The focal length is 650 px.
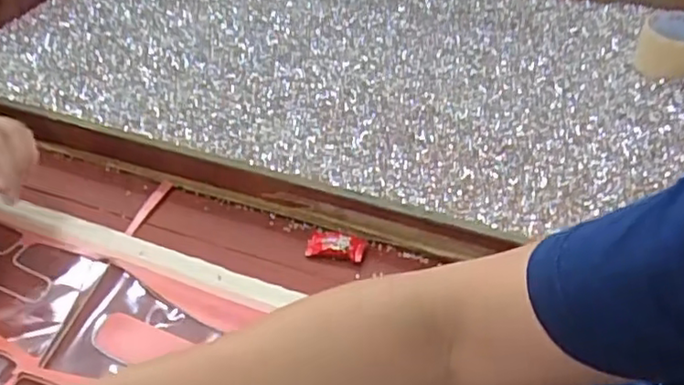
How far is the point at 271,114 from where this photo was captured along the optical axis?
735mm

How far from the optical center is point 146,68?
81.5 centimetres

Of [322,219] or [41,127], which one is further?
[41,127]

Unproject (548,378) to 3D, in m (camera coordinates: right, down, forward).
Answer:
(0.109, 0.099, 0.334)

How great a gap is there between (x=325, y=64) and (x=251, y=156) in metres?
0.201

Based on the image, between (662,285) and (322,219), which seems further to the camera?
(322,219)

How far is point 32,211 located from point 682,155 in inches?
24.94

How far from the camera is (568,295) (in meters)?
0.304

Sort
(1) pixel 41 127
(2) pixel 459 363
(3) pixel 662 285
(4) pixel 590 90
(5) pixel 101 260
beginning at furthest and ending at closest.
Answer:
(4) pixel 590 90 > (1) pixel 41 127 > (5) pixel 101 260 > (2) pixel 459 363 > (3) pixel 662 285

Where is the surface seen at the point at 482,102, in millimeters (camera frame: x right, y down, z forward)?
(160, -98, 765)

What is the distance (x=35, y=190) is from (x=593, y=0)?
0.758 metres

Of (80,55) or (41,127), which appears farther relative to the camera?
(80,55)

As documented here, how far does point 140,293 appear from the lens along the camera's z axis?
51.6cm

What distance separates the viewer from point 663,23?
81.1 centimetres

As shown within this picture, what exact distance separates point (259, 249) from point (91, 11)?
0.550m

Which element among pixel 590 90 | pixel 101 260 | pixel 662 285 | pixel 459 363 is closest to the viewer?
pixel 662 285

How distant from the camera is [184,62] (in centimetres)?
82.4

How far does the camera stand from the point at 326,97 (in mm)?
767

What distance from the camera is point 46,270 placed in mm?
533

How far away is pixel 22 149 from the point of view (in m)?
0.546

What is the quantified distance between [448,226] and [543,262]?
22.4 centimetres

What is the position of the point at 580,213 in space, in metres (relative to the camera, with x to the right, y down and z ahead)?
(0.222, 0.022, 0.611)

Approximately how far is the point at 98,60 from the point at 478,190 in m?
0.488
